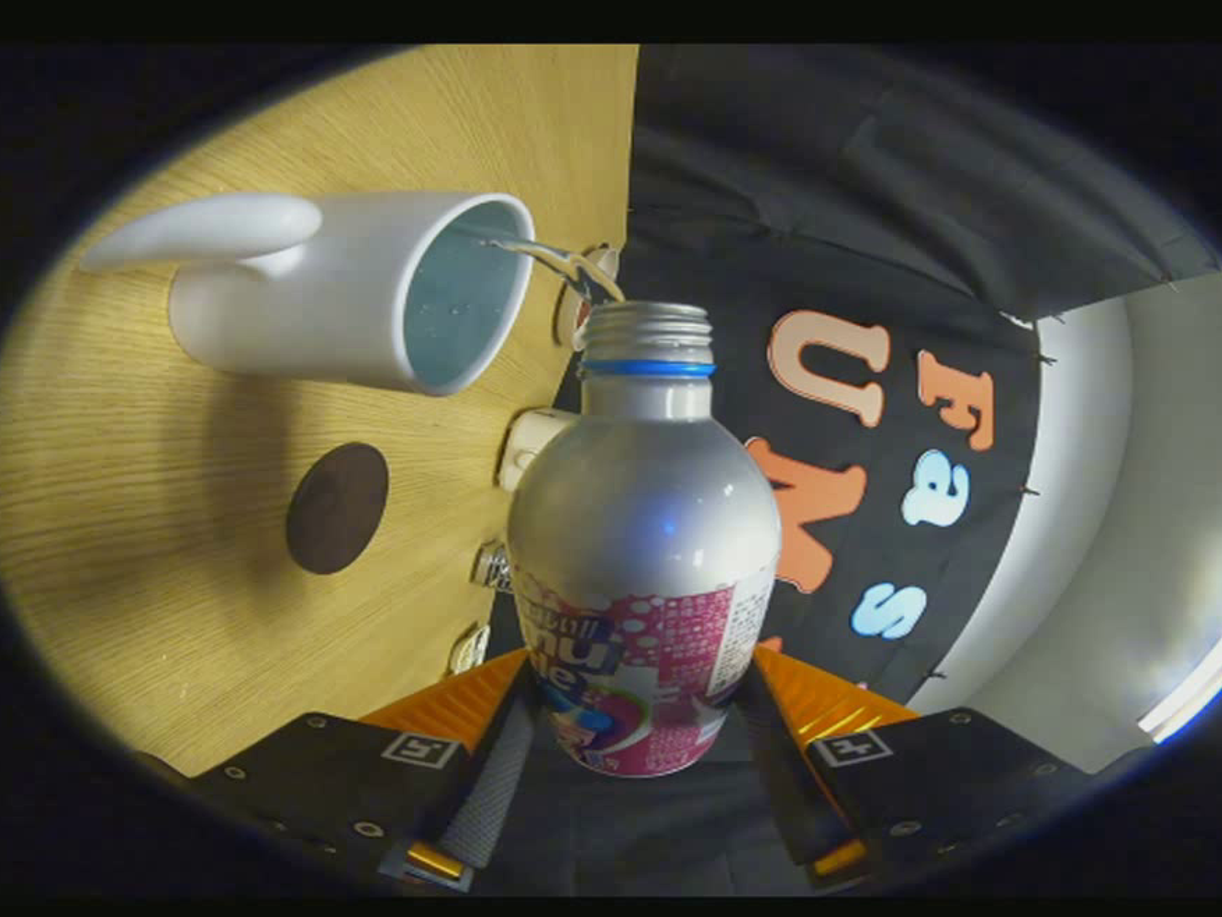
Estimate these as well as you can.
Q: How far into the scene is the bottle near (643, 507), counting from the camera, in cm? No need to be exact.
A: Approx. 9 centimetres.
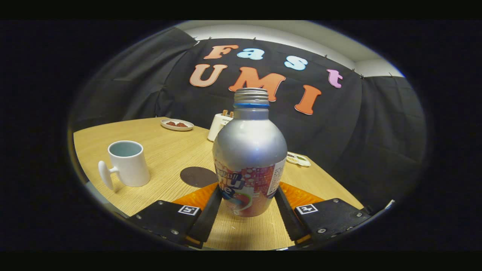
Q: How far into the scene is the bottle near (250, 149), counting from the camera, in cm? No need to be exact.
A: Approx. 9 centimetres.
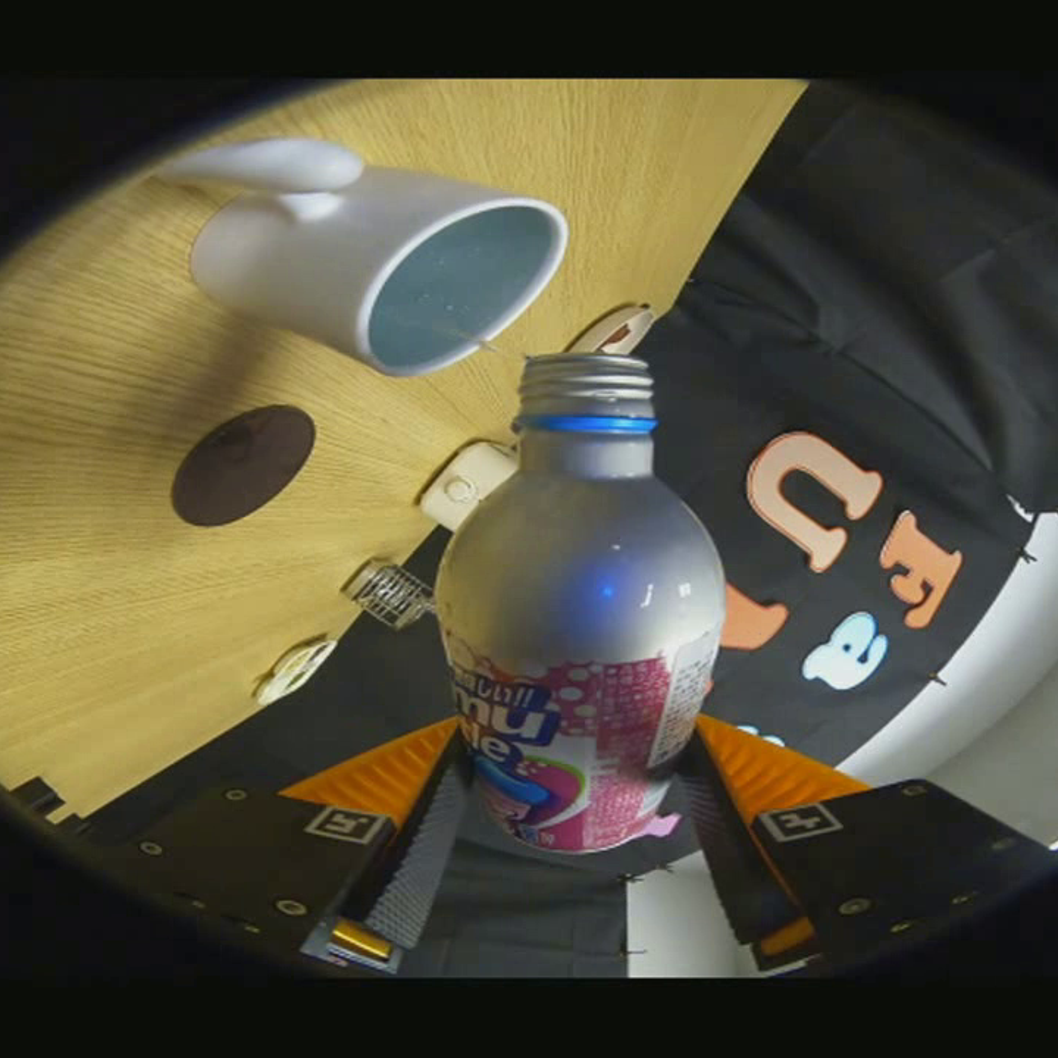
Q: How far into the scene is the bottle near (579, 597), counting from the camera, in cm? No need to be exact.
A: Approx. 9 centimetres.
